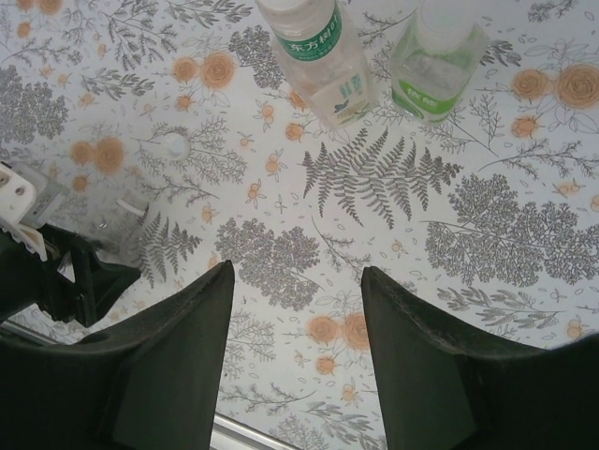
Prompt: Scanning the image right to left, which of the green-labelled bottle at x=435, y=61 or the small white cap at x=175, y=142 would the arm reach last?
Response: the small white cap

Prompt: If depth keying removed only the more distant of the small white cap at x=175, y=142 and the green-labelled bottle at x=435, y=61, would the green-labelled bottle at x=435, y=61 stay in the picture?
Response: yes

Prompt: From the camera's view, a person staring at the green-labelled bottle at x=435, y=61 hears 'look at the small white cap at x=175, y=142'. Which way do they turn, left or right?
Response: left

